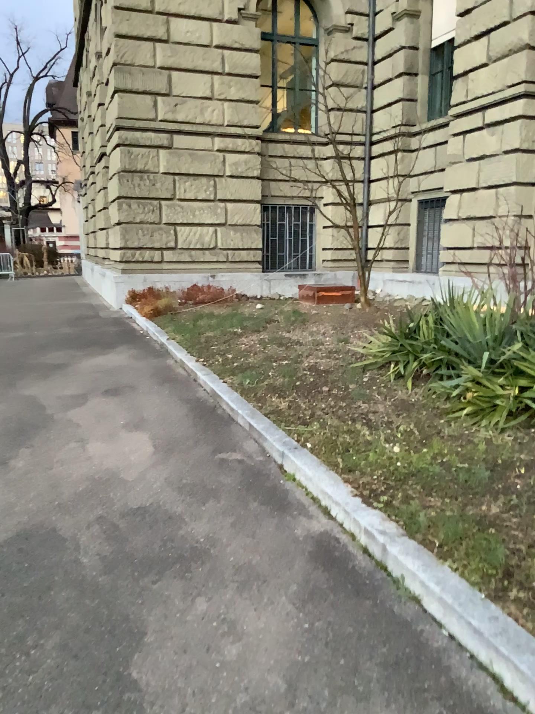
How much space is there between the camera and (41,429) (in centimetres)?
455

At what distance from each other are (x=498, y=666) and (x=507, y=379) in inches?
108

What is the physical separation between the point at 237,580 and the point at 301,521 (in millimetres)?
624

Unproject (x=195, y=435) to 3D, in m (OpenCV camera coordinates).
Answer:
(-0.53, 0.64, 4.42)

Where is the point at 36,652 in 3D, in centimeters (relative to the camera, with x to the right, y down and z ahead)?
(-83, 109, 212)

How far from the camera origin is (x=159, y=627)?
225cm

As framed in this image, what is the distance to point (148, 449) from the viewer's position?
163 inches

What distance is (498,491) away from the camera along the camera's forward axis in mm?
3084

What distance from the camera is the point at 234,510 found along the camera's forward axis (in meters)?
3.22

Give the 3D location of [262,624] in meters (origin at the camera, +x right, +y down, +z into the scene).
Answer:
(-0.02, 1.06, 2.28)

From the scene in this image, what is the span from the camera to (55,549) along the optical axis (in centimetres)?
281

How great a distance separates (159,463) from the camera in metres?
3.89

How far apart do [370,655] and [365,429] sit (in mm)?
2190

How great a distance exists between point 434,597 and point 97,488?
2069mm

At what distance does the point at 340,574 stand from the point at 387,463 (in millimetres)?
1115

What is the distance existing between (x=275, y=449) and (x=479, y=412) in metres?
1.60

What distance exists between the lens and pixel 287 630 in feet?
7.37

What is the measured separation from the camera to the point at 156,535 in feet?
9.66
